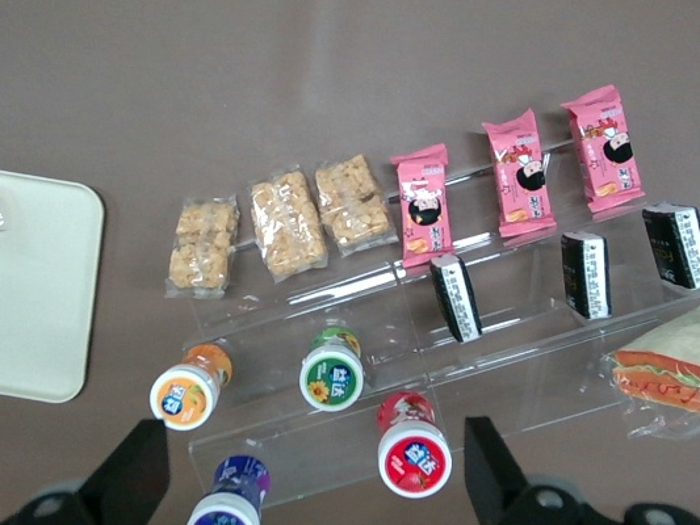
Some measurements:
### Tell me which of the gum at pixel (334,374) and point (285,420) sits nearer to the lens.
gum at pixel (334,374)

